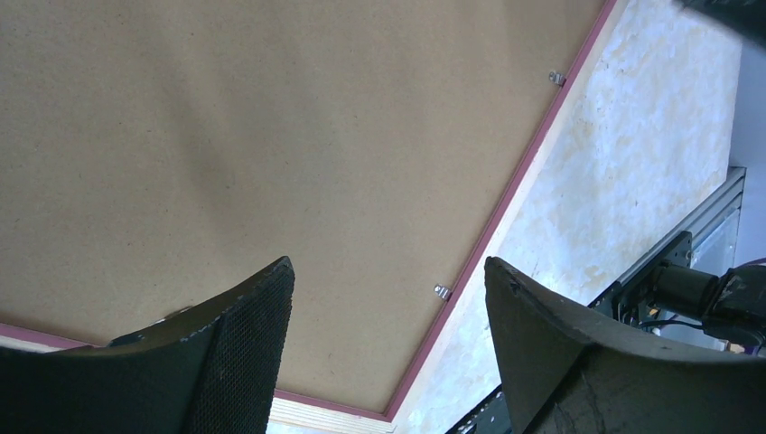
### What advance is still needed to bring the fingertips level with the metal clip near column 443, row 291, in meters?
0.075

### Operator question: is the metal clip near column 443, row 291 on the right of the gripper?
yes

